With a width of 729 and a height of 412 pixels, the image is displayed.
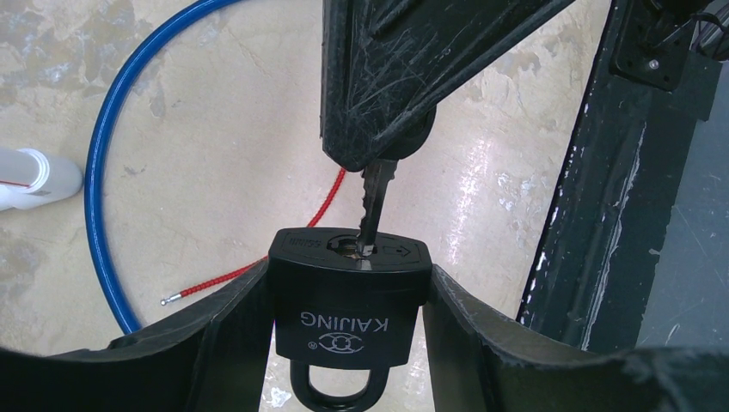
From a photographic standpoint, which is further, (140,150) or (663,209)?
(663,209)

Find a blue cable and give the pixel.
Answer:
(94, 172)

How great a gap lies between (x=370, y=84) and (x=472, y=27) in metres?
0.03

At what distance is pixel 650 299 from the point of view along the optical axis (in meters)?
0.34

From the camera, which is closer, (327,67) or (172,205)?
(327,67)

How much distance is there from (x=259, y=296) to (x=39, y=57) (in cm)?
36.3

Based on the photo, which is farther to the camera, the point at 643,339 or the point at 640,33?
the point at 640,33

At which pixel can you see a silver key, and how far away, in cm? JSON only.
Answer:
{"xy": [375, 202], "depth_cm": 11.8}

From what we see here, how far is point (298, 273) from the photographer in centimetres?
12.2

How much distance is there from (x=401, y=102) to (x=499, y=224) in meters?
0.28

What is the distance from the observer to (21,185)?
0.843ft

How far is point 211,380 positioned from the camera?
7.8cm

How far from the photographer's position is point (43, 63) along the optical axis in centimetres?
31.8

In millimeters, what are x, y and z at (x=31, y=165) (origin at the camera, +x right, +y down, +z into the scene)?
(-239, -31, 258)

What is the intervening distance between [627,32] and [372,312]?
41.0 centimetres

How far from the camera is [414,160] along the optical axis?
34.3cm

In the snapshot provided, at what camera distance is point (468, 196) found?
34.5cm

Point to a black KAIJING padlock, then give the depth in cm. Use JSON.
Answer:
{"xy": [348, 309], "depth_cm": 12.4}

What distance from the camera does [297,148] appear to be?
0.33 meters

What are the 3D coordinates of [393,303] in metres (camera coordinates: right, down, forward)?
(0.008, 0.032, 0.125)
